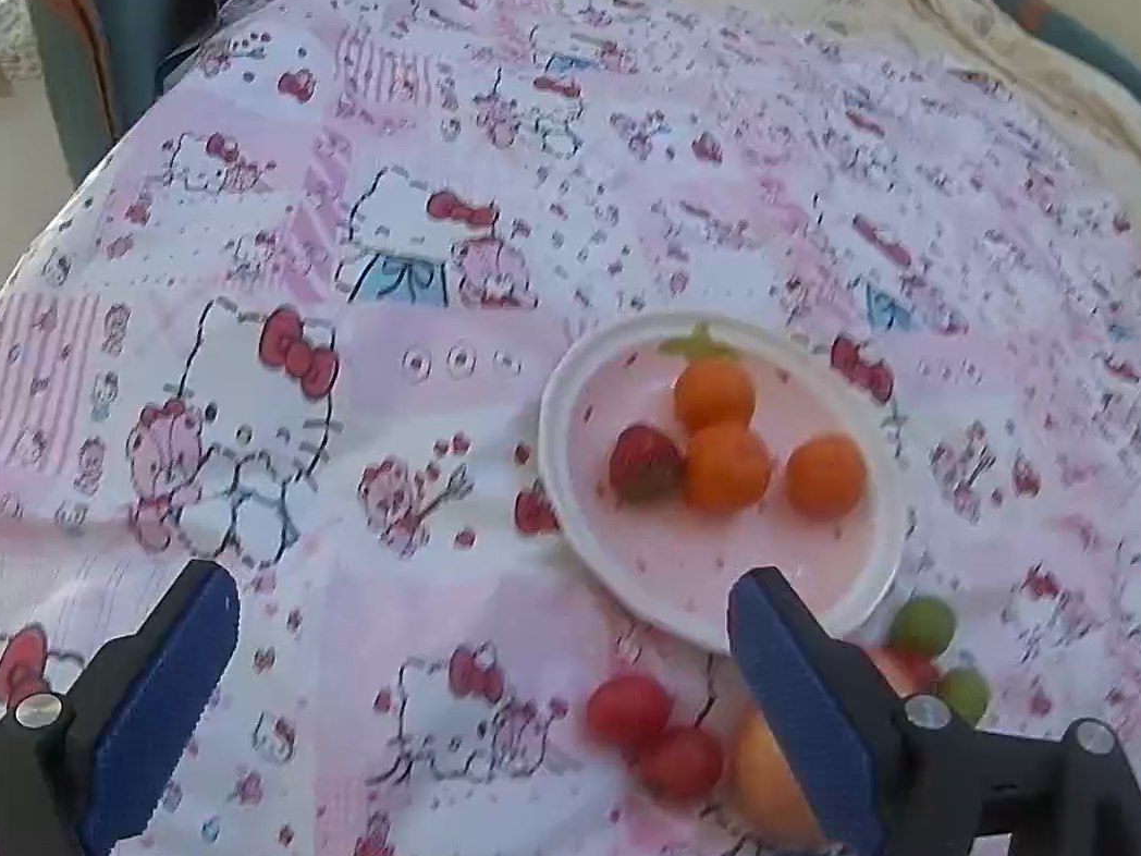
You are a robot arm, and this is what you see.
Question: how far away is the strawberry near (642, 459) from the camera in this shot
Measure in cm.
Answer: 29.6cm from the camera.

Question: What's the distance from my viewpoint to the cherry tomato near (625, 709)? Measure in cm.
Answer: The cherry tomato near (625, 709) sits about 22.5cm away.

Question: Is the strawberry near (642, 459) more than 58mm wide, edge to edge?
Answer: No.

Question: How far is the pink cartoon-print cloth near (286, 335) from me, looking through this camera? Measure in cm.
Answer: Close to 31.4cm.

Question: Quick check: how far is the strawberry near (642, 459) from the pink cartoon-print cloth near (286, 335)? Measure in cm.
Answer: Somewhere around 17.7cm.

